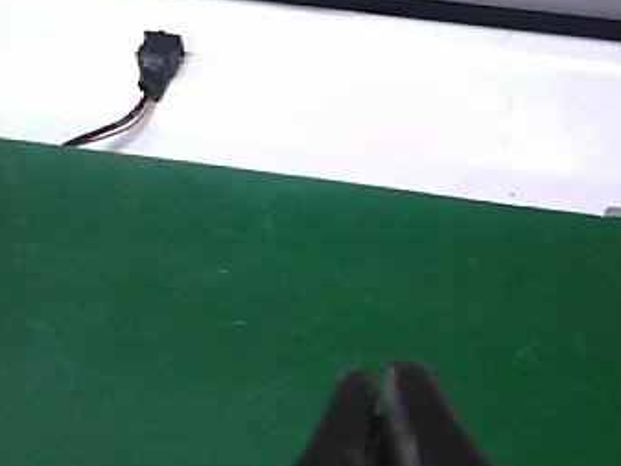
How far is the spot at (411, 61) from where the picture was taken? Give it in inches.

around 19.6 inches

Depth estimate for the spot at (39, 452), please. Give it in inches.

around 12.3 inches

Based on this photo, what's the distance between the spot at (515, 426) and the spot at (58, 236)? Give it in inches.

around 7.3 inches

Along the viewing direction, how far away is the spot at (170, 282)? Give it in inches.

around 13.6 inches

